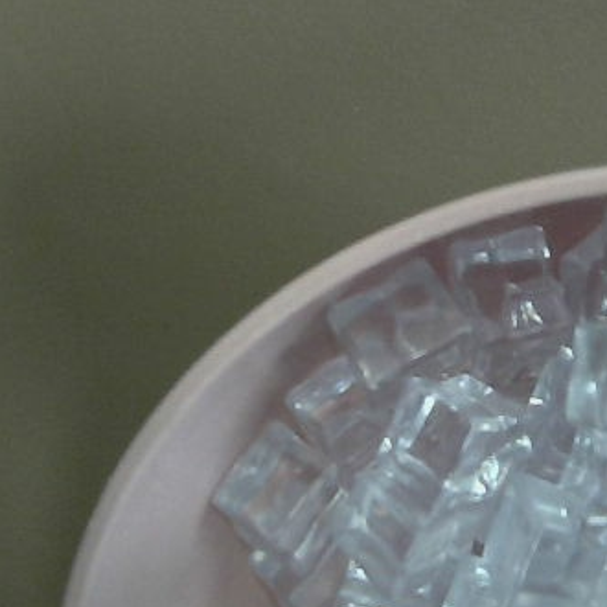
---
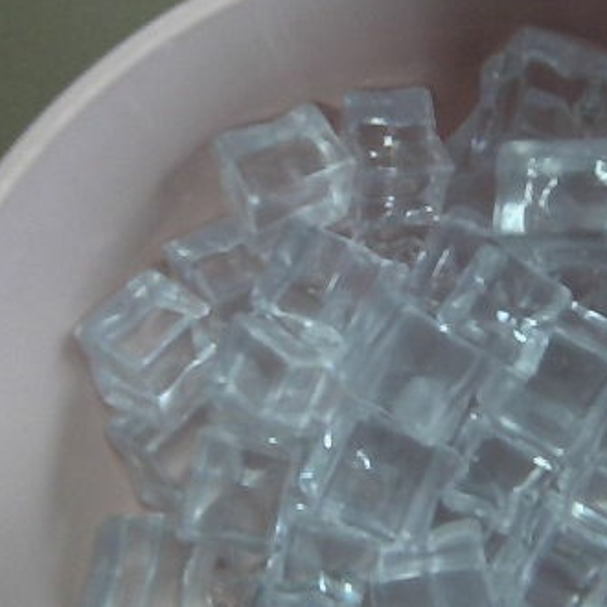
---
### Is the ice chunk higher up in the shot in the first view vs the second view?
no

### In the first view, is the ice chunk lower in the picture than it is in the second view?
yes

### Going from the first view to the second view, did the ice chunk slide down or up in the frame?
up

